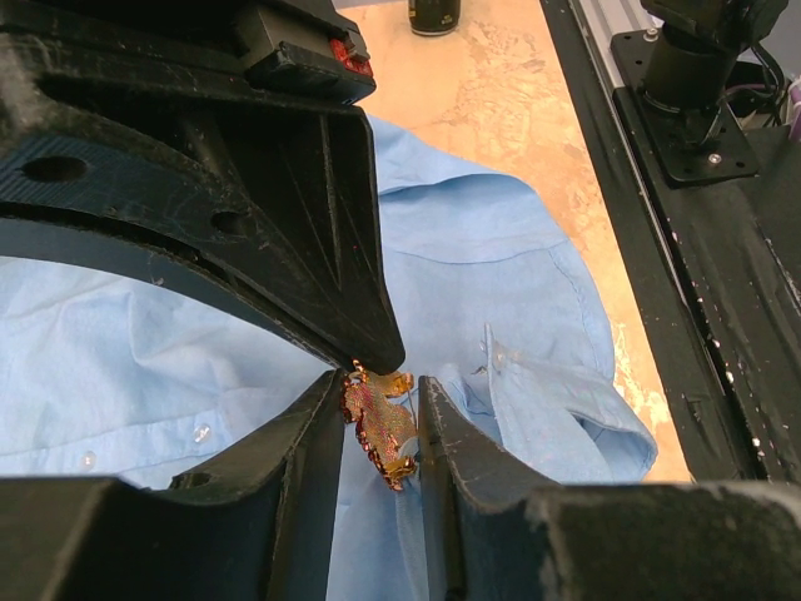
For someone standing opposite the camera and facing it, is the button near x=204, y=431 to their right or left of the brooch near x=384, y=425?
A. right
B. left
A. right
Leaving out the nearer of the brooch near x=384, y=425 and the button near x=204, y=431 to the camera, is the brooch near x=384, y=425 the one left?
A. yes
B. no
B. no
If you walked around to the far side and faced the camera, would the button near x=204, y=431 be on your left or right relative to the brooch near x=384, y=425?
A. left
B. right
B. right
